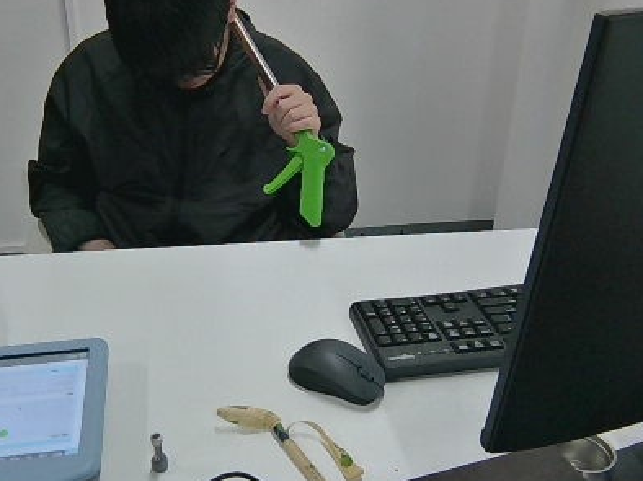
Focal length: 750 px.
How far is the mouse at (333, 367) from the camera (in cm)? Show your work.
Actual size ≈ 10.1 cm
Opposite edges: (293, 356), (384, 382)
Apparent size = √((384 − 293)² + (382 − 356)²) = 95 px
Depth = focal length × actual size ÷ apparent size = 750 × 10.1 ÷ 95 = 79.7 cm
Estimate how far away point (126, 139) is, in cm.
132.6
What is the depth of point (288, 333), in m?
0.910
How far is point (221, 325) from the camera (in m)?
0.928
